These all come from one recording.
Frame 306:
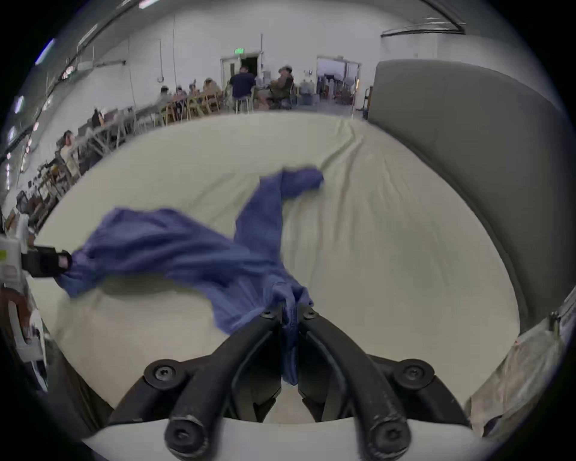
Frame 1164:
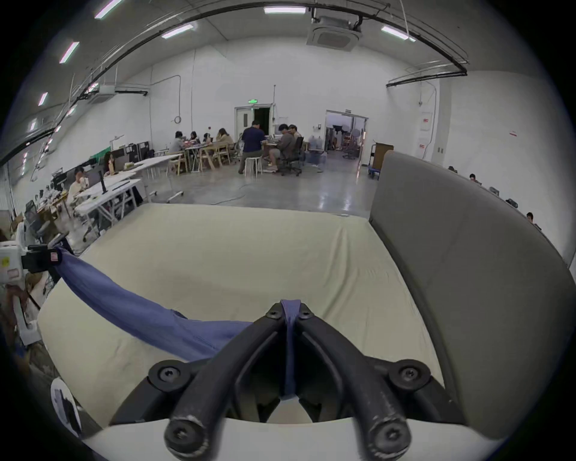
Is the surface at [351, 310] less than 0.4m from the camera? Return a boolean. false
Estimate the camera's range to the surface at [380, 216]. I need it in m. Around 0.977m.
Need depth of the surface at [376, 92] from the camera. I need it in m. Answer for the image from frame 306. I'd estimate 0.797m.
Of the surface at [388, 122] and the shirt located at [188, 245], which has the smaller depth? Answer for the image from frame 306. The shirt located at [188, 245].
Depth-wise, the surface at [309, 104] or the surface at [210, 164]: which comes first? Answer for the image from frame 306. The nearer one is the surface at [210, 164].
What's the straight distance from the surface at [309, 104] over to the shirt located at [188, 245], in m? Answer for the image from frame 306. Just about 6.154m.
